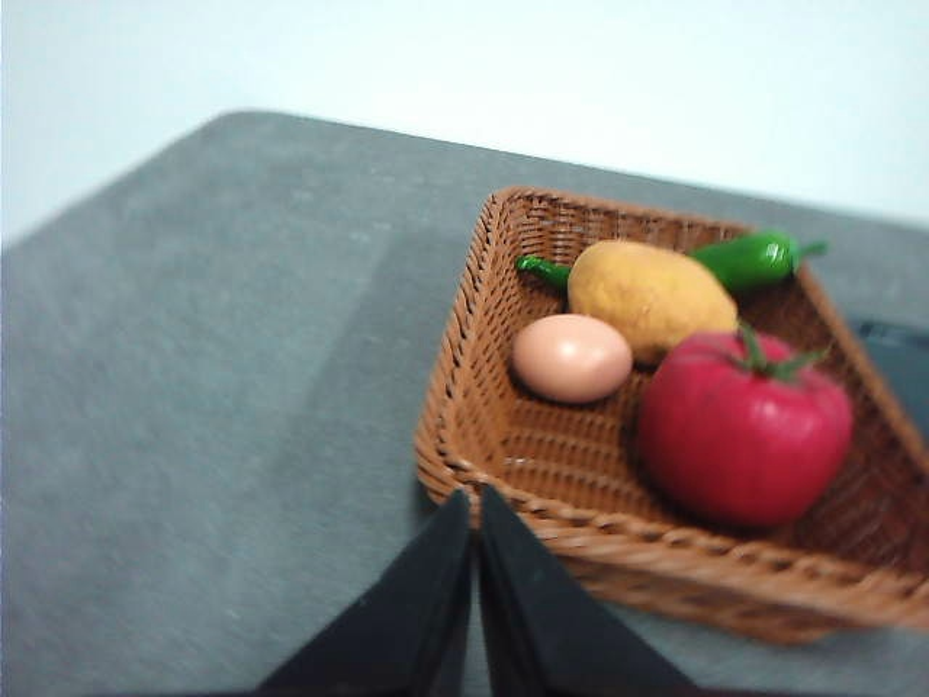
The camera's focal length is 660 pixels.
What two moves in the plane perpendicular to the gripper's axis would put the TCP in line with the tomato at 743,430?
right 9.7 cm / down 4.2 cm

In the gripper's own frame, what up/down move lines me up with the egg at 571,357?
down 4.1 cm

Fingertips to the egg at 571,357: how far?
19.2 cm

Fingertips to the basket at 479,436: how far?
14.7 cm

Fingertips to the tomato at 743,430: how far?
15.3 cm

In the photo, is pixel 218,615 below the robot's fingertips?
yes

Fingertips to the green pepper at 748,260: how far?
31.4 cm

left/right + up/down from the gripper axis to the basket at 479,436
right 0.1 cm / down 5.7 cm

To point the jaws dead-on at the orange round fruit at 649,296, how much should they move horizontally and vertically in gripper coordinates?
right 8.8 cm / down 2.2 cm

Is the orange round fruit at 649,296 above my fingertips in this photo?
yes

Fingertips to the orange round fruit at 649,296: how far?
23.7 cm

